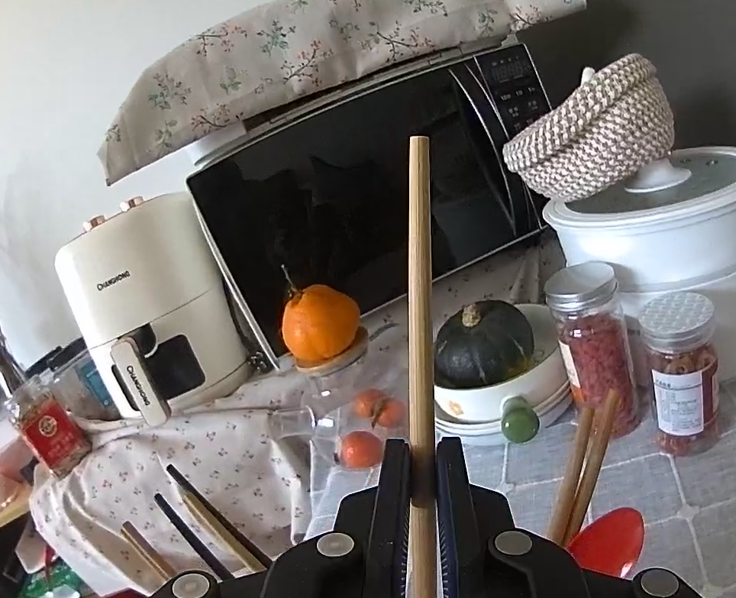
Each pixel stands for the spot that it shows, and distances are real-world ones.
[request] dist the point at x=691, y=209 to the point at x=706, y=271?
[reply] It comes to 5.2 cm.
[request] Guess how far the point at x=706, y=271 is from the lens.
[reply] I'd say 28.9 cm.
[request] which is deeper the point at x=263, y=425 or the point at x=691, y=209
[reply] It's the point at x=263, y=425.
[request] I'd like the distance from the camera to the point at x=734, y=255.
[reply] About 27.9 cm.
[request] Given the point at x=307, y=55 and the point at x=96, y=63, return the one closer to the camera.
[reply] the point at x=307, y=55
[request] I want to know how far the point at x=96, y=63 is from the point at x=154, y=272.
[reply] It's about 51.9 cm.
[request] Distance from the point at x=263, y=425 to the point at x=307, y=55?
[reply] It comes to 43.5 cm.
